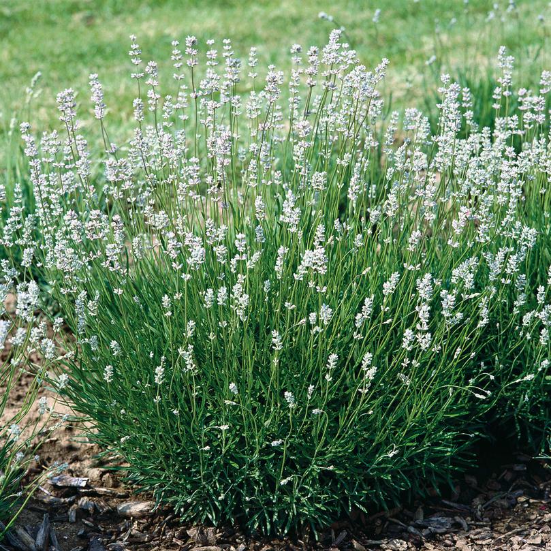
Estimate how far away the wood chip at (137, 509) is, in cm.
317.2
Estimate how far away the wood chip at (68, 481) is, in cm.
330.7
